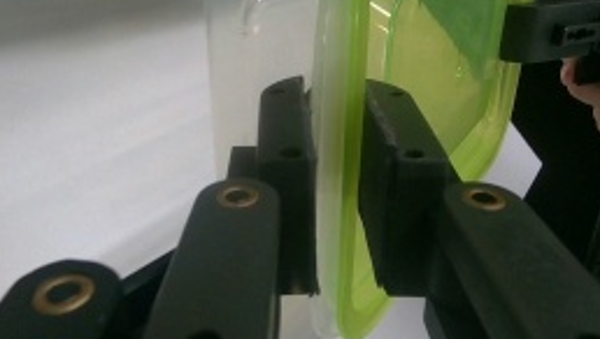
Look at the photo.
### Does the camera see the spot at pixel (561,12) from a shorter distance than the spot at pixel (410,135)? Write 1 for yes and 0 for no.
0

### The spot at pixel (117,29) and the spot at pixel (217,200): which of them is farther from the lens?
spot at pixel (117,29)

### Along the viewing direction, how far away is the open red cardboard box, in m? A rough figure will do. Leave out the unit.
not in frame

### Please report the distance between the lens and the yellow-green lid. (Unit: m) A rough figure will do. Leave out the unit.
0.19

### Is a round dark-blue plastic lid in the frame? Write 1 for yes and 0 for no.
0

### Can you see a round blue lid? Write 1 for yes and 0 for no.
0

